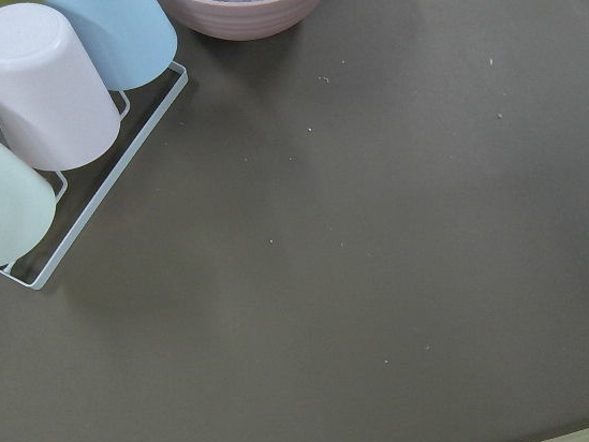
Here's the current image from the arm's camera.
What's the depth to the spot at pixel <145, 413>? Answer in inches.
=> 14.7 inches
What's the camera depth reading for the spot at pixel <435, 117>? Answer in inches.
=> 18.4 inches
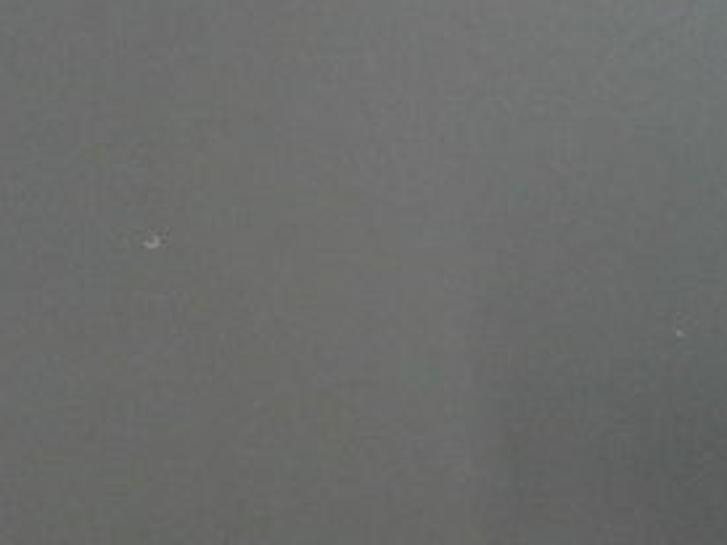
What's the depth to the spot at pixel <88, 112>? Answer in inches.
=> 10.8 inches
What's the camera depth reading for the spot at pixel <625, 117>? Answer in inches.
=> 11.1 inches
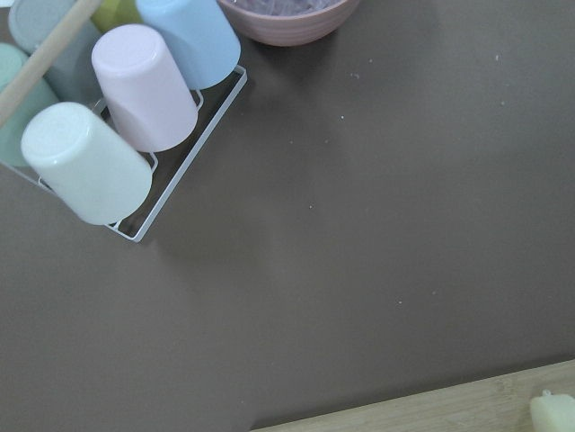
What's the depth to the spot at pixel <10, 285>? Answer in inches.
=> 17.3 inches
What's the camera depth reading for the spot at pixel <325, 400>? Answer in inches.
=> 15.7 inches
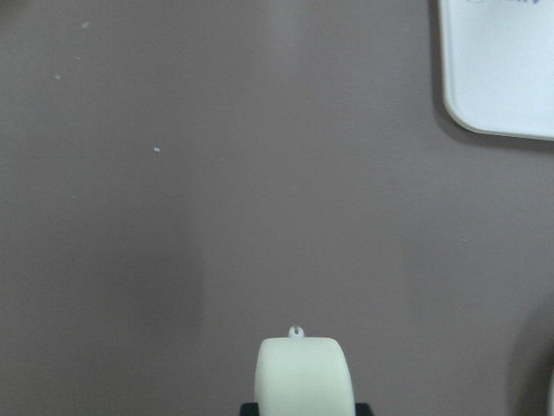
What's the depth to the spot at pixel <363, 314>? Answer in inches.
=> 12.1 inches
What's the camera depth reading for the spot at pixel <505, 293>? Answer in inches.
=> 12.6 inches
